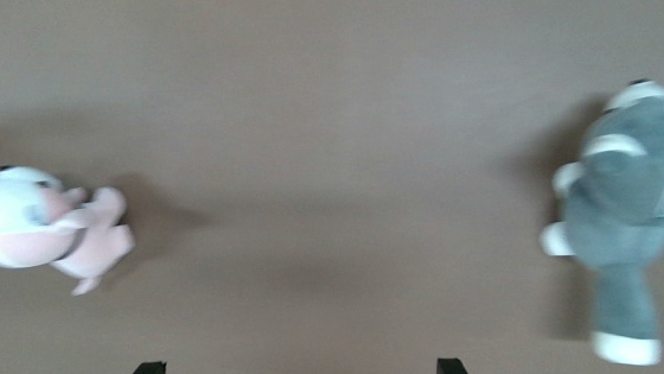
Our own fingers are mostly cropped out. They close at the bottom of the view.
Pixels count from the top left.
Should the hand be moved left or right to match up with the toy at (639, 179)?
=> Right.
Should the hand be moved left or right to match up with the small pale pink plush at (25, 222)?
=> Left.
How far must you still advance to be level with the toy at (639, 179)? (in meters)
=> 0.23 m.
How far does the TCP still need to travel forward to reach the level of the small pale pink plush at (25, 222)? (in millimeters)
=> 319 mm.
